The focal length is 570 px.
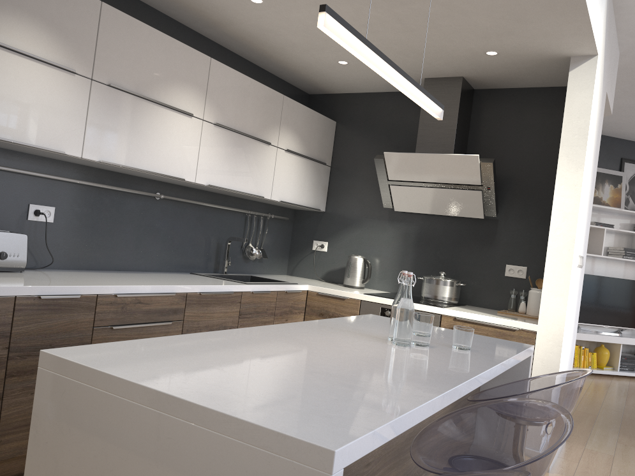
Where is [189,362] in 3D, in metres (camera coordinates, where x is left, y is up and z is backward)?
(0.32, -0.31, -1.40)

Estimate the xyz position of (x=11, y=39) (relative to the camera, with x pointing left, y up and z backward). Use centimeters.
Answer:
(134, 87, -247)

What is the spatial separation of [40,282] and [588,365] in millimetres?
6431

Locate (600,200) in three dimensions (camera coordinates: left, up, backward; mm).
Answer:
(-3587, 474, -7204)

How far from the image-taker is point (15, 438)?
2375 mm

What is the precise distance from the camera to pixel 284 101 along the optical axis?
4.27 m

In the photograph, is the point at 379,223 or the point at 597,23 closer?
the point at 597,23

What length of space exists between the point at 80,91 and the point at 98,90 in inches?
4.3

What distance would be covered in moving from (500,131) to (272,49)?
178 centimetres

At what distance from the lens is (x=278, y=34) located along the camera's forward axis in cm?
370

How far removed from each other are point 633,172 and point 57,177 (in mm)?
7038

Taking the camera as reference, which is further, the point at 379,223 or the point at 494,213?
the point at 379,223

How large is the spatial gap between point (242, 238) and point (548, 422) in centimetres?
277

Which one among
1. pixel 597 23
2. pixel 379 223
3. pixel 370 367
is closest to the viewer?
pixel 370 367

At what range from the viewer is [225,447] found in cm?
103

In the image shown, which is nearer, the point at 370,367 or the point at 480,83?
the point at 370,367

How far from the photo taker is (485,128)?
4.30m

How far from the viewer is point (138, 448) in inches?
45.1

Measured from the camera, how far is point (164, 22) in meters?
3.60

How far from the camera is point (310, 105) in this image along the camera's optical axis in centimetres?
511

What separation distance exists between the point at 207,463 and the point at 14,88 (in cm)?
214

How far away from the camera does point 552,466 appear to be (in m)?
3.47

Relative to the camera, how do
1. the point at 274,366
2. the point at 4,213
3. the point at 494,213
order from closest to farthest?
the point at 274,366 → the point at 4,213 → the point at 494,213
